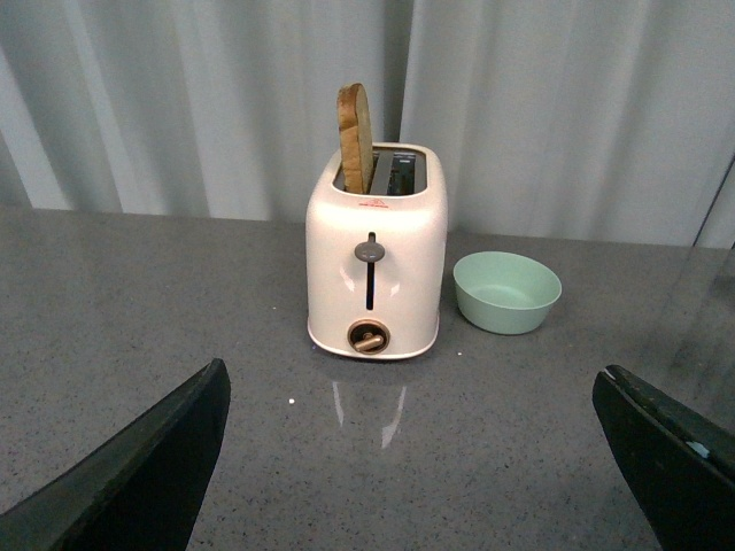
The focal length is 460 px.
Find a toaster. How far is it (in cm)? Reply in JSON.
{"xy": [376, 246], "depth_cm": 36.1}
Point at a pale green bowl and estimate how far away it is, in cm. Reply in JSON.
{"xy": [509, 292], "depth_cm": 56.4}
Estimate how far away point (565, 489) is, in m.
0.342
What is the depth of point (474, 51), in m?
0.579
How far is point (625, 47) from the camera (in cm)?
56.6
